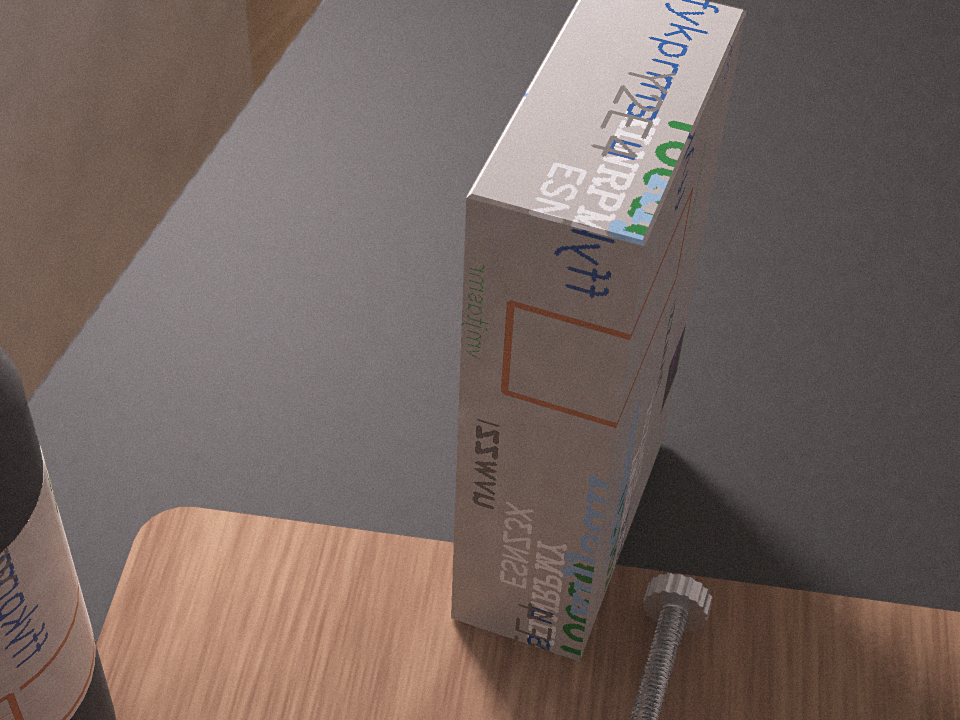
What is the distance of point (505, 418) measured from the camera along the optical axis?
376 millimetres

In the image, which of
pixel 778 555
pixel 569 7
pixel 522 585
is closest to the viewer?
pixel 522 585

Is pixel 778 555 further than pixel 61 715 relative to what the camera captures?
Yes

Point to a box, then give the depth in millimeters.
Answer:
(581, 307), 339 millimeters

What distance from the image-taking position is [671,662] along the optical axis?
0.430 meters

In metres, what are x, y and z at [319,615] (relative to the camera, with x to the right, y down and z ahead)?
(-0.047, 0.075, 0.450)

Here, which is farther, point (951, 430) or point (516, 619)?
point (951, 430)

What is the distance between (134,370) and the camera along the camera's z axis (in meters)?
0.515

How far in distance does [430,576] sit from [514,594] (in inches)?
1.57

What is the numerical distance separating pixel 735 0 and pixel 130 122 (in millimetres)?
520

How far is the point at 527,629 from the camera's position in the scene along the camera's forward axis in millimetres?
439

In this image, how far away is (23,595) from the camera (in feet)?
1.107

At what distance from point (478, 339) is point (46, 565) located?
110 millimetres

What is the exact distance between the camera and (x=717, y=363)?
0.526m

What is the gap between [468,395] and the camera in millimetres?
375

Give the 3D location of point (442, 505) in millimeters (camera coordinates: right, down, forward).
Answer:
(-12, 46, 481)

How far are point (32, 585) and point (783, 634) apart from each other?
8.71 inches

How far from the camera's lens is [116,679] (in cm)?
43.3
